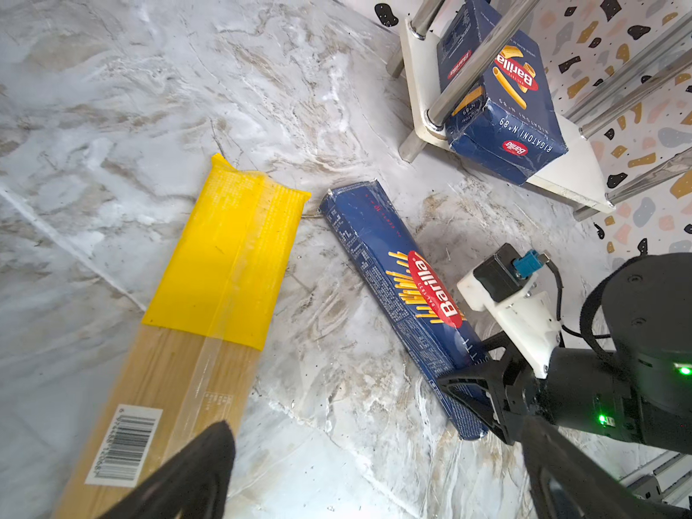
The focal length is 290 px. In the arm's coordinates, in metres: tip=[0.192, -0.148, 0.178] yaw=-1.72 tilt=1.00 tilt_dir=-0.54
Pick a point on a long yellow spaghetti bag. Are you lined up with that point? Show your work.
Long yellow spaghetti bag: pixel (230, 256)
Spot straight below the gripper: (271, 421)
Error right in the picture ~ -0.052 m
Error up in the picture ~ 0.110 m
Picture right, in the arm's axes = (cos(yaw), sin(yaw)) = (cos(-1.72), sin(-1.72)) = (-0.149, -0.989)
Picture up, in the arm's axes = (-sin(yaw), cos(yaw)) = (0.989, -0.149)
Move = error right * picture right + error up * picture up = -0.052 * (-0.149, -0.989) + 0.110 * (0.989, -0.149) = (0.117, 0.035) m
Target = tip + move = (0.192, -0.148) + (0.117, 0.035) = (0.309, -0.113) m
Distance to move = sqrt(0.117**2 + 0.035**2) = 0.122 m
Lined up (within 0.02 m)? 0.122 >= 0.02, so no
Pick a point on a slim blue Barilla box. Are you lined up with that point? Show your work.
Slim blue Barilla box: pixel (387, 251)
Spot straight below the gripper: (271, 421)
Error right in the picture ~ 0.081 m
Error up in the picture ~ 0.140 m
Picture right, in the arm's axes = (cos(yaw), sin(yaw)) = (cos(-1.72), sin(-1.72)) = (-0.149, -0.989)
Picture up, in the arm's axes = (-sin(yaw), cos(yaw)) = (0.989, -0.149)
Move = error right * picture right + error up * picture up = 0.081 * (-0.149, -0.989) + 0.140 * (0.989, -0.149) = (0.126, -0.101) m
Target = tip + move = (0.192, -0.148) + (0.126, -0.101) = (0.318, -0.249) m
Distance to move = sqrt(0.126**2 + (-0.101)**2) = 0.161 m
Lined up (within 0.02 m)? 0.161 >= 0.02, so no
